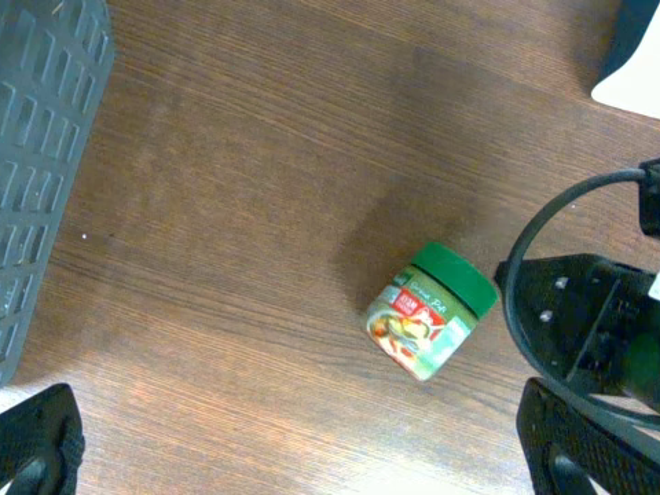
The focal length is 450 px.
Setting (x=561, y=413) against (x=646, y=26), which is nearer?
(x=561, y=413)

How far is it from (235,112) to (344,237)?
5.31 inches

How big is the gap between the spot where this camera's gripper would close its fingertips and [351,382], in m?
0.287

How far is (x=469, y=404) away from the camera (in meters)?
0.381

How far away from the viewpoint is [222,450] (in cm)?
36.0

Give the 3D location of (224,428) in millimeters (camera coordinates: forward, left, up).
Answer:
(360, 86, -148)

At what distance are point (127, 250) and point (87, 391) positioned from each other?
119 millimetres

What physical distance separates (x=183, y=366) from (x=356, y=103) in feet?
0.845

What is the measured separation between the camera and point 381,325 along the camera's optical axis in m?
0.318

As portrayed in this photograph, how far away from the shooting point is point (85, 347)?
0.348m

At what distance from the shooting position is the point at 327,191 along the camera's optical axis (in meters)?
0.367

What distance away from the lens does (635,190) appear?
1.290ft

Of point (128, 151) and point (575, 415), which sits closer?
point (575, 415)

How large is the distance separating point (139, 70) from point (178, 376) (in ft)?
0.819

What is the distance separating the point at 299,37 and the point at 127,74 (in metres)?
0.143

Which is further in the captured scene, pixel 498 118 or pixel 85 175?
pixel 498 118

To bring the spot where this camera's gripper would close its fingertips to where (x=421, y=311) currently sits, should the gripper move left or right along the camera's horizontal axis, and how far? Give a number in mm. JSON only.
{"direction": "right", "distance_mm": 68}

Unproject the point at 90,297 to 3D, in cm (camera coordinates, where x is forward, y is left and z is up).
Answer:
(34.8, 19.4, -4.1)

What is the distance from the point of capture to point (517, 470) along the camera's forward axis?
1.264 ft

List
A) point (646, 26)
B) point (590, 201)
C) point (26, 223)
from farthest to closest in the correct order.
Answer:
point (590, 201), point (646, 26), point (26, 223)

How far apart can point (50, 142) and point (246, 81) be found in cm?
15.5

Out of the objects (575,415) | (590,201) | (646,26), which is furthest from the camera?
(590,201)

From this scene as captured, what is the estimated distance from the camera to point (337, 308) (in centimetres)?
36.9

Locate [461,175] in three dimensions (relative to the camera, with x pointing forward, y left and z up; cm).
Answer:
(37.8, -10.9, 6.0)

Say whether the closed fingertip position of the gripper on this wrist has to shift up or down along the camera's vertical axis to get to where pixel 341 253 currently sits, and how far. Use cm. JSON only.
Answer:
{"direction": "up", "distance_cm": 2.9}

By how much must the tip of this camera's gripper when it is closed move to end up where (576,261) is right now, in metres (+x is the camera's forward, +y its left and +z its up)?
(0.153, -0.140, 0.026)

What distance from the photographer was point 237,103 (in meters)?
0.359
